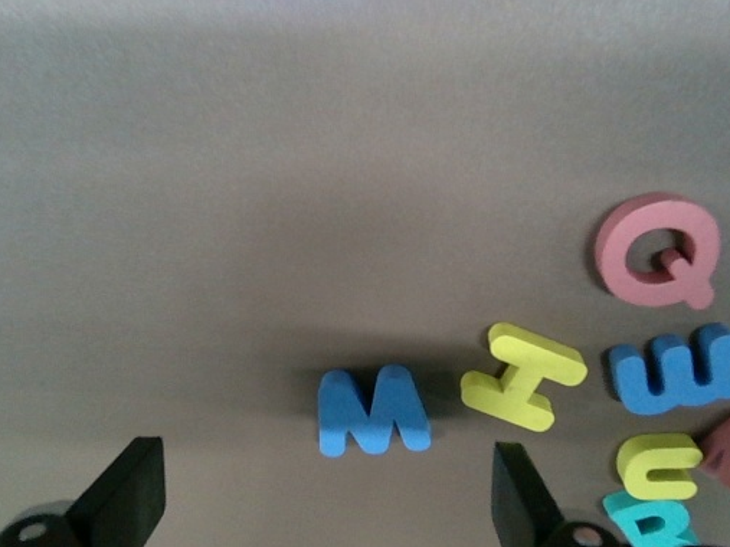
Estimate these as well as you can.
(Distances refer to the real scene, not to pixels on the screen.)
[INFO] measured distance the point at x=326, y=458 to the point at x=504, y=131: 131 mm
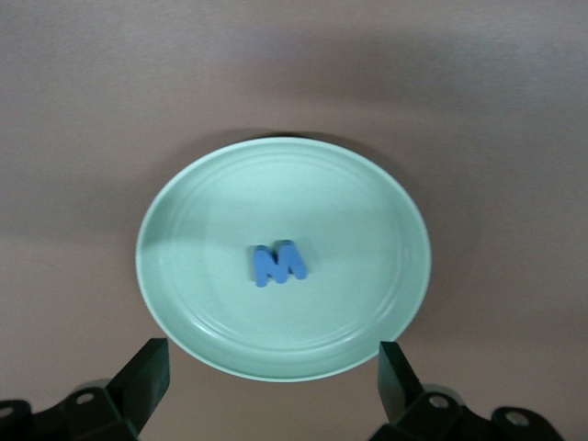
[INFO] measured distance the point at x=94, y=60 to the point at x=483, y=411: 445 mm
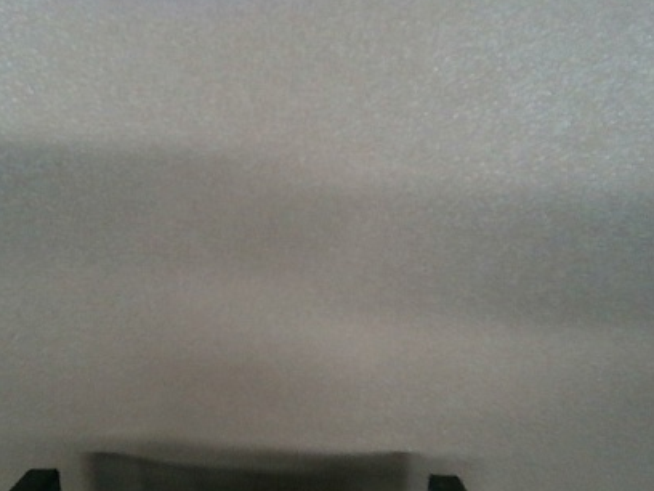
[INFO] measured distance the point at x=377, y=477 to the point at x=204, y=252: 71 mm
